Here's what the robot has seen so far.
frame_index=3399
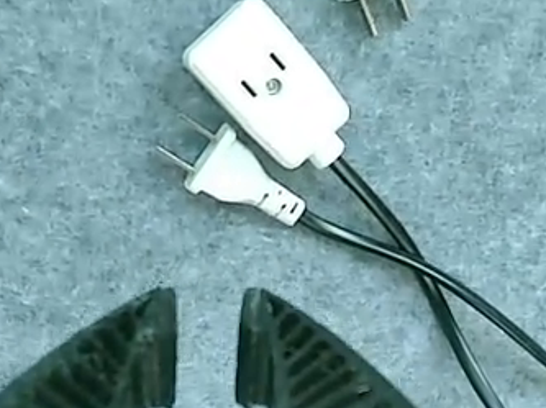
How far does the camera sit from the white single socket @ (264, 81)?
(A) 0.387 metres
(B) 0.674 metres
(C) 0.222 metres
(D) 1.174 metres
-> (C) 0.222 metres
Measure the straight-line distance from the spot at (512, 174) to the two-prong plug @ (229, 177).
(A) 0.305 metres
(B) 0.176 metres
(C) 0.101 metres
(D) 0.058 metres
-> (C) 0.101 metres
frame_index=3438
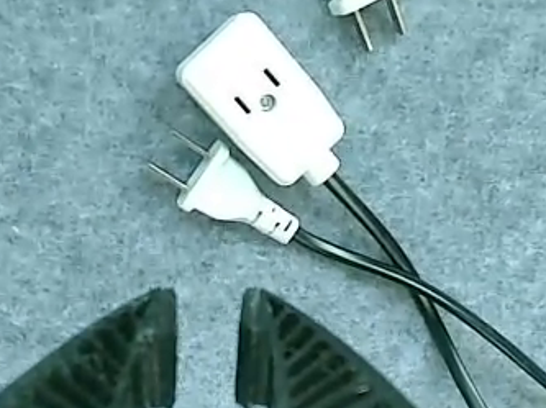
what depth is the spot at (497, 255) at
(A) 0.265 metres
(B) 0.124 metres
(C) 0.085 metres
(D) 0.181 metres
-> (A) 0.265 metres
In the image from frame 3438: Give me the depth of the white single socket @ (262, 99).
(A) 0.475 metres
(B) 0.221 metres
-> (B) 0.221 metres
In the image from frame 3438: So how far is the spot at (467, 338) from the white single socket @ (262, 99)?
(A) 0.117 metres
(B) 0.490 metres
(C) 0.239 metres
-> (A) 0.117 metres
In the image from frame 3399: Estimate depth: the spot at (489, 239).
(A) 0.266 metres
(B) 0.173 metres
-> (A) 0.266 metres
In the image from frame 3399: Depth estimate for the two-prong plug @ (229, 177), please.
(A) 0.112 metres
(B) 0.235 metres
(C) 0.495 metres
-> (B) 0.235 metres
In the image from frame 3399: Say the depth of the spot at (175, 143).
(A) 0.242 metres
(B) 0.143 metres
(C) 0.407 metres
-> (A) 0.242 metres
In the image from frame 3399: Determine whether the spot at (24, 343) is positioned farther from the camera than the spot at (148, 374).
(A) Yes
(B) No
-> (A) Yes
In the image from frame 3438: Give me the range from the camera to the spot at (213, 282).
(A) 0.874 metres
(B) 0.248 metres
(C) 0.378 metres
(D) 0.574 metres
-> (B) 0.248 metres
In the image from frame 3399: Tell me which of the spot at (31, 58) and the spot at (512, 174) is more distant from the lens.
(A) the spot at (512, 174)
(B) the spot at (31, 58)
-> (A) the spot at (512, 174)
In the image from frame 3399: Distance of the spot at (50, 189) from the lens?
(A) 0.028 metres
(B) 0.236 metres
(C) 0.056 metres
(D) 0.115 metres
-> (B) 0.236 metres
